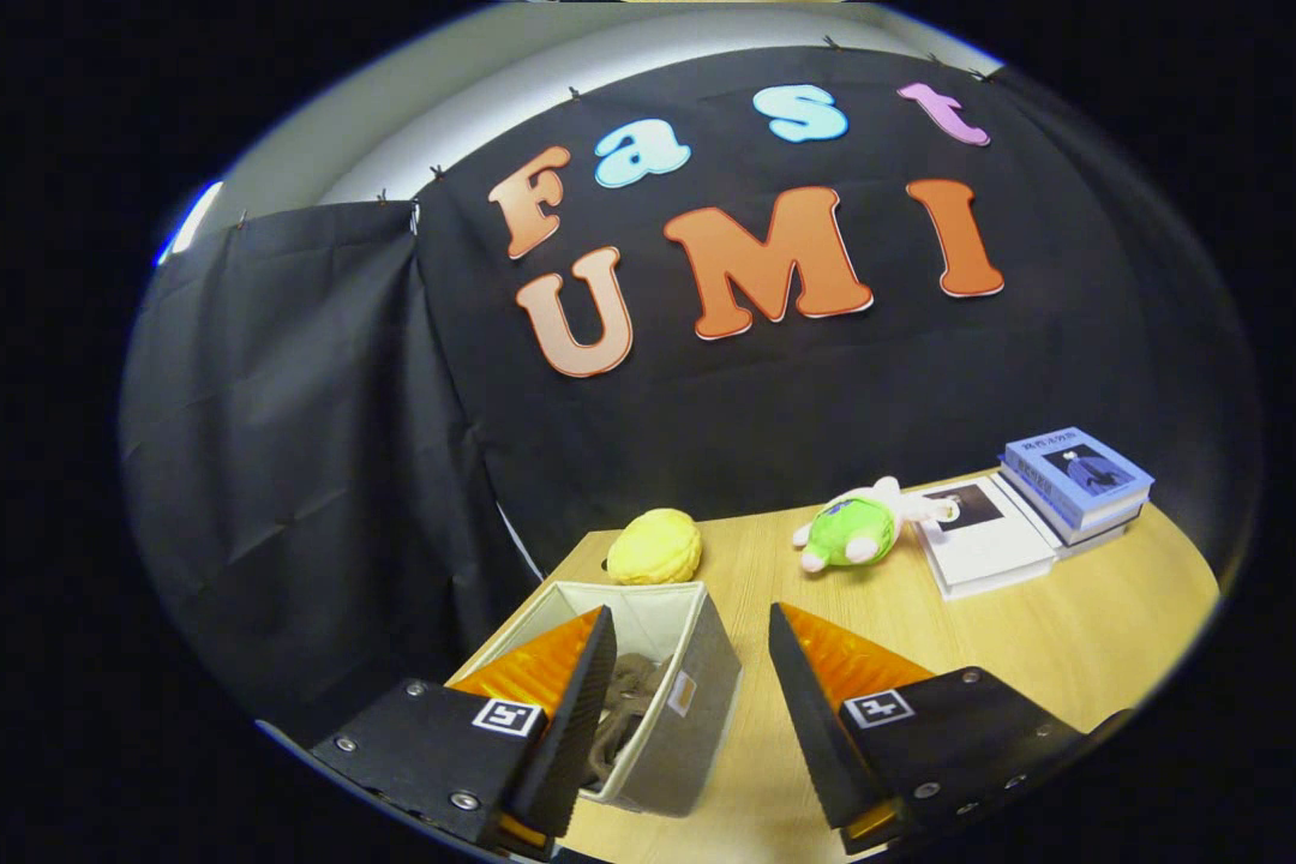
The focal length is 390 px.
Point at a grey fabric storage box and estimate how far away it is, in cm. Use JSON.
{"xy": [664, 613], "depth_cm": 36.3}
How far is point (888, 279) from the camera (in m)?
0.627
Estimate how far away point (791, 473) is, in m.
0.831
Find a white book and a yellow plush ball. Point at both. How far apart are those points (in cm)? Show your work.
White book: pixel (990, 550), depth ≈ 39.6 cm
Yellow plush ball: pixel (654, 553), depth ≈ 58.0 cm
Difference across the image ≈ 45.7 cm
Depth difference = 58.0 - 39.6 = 18.4 cm
Total distance = √(difference across the image² + depth difference²) = √(45.7² + 18.4²) = 49.3 cm
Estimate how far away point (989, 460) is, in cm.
67.6
